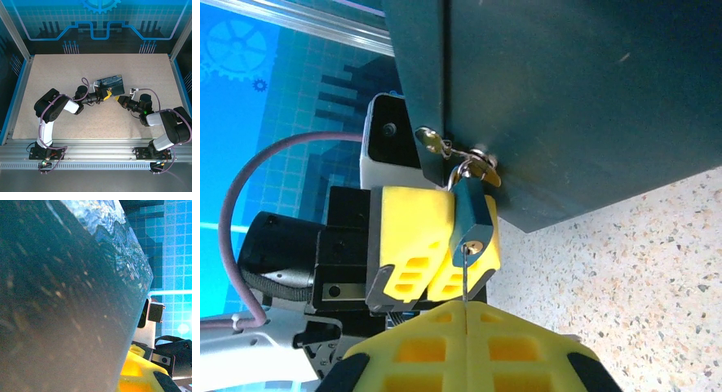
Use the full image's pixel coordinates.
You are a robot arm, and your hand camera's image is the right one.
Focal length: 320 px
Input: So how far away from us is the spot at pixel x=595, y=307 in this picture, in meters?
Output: 0.200
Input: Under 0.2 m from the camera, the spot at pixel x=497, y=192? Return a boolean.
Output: true
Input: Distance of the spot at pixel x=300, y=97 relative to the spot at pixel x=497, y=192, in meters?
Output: 0.757
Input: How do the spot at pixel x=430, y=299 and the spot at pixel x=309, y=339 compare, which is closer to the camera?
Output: spot at pixel x=430, y=299
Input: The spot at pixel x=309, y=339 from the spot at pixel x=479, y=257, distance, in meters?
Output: 0.205
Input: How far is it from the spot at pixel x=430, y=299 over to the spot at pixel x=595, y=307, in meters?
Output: 0.110
